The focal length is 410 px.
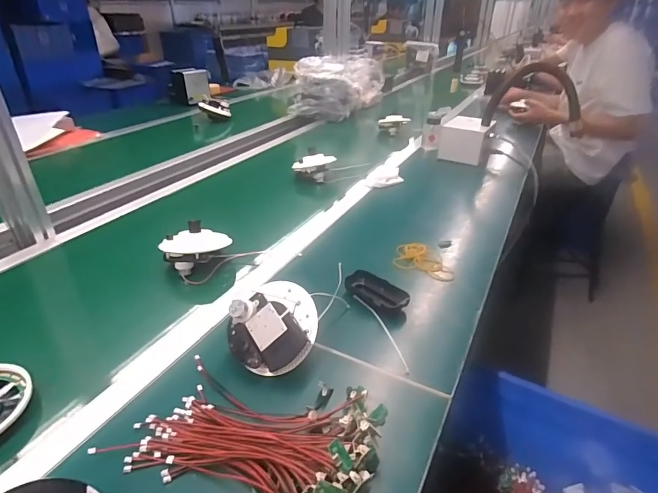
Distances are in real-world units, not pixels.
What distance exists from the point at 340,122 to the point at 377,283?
46.17 inches

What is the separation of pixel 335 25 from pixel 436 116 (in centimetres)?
71.5

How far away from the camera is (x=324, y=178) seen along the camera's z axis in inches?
44.01

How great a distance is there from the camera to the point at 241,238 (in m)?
1.13

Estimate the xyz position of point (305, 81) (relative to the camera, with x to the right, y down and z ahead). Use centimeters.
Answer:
(-9.2, -65.3, 162.5)

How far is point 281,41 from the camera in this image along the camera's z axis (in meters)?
2.46

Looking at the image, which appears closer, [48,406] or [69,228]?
[69,228]

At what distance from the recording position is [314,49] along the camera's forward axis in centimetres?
245.1

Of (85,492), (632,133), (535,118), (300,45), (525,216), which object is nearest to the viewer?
(85,492)

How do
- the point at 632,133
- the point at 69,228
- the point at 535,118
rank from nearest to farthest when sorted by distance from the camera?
the point at 69,228, the point at 632,133, the point at 535,118

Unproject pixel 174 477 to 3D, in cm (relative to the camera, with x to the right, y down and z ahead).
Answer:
(-16.0, 23.9, 42.4)

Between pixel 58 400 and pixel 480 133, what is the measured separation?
132.1 cm

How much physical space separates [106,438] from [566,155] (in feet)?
5.50

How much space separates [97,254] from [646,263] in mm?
2260

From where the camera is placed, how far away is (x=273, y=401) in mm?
511

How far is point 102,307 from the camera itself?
1.04m

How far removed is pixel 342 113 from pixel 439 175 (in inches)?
24.28

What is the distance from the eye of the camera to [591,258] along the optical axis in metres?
1.73

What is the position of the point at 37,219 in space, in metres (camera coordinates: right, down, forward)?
(-0.577, -0.054, 0.813)

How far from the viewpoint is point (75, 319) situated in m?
0.99

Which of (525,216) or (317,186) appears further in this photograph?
(525,216)

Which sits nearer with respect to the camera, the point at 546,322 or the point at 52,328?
the point at 52,328

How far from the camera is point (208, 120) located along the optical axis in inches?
63.00
